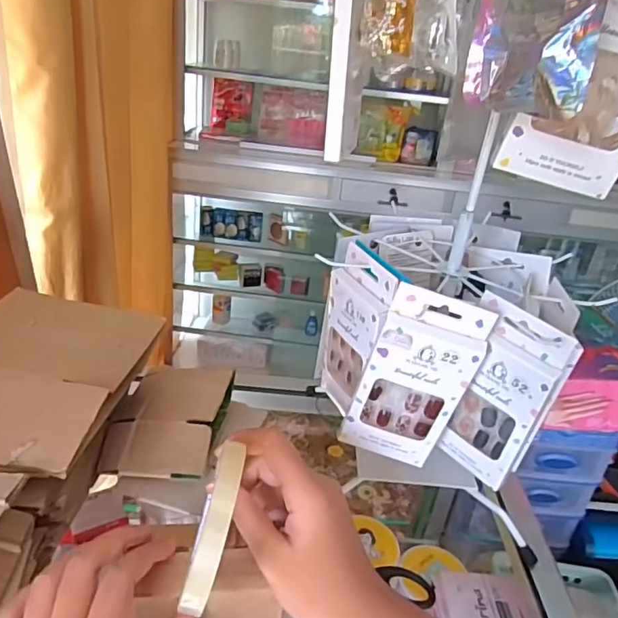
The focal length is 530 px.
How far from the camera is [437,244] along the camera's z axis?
0.480 meters

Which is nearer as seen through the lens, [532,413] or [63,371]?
[532,413]

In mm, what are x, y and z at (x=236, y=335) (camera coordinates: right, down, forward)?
(-288, 102, 2086)

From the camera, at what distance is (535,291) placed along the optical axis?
0.444m

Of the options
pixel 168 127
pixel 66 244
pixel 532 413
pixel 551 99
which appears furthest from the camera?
pixel 168 127

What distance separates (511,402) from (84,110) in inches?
41.76

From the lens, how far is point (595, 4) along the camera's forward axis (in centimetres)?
22.6

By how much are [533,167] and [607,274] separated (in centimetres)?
186.1

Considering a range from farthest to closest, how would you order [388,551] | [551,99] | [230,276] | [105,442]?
[230,276] > [388,551] > [105,442] > [551,99]

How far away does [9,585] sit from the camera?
0.334 metres

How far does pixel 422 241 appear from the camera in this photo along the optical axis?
0.466 meters

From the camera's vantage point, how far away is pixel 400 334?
14.06 inches

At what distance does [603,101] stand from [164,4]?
4.879 ft

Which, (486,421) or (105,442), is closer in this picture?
(486,421)

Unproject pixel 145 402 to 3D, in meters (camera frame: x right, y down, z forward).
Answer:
(-0.161, 0.091, 0.514)

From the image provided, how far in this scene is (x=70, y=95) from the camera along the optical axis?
3.301ft

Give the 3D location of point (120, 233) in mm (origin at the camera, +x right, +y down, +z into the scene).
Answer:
(-514, -207, 1426)

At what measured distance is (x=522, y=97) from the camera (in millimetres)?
264

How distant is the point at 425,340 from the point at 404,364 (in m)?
0.024

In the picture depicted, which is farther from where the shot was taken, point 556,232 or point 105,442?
point 556,232

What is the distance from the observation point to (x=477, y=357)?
355mm

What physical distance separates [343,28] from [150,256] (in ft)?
4.499

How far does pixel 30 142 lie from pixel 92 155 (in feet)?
0.487
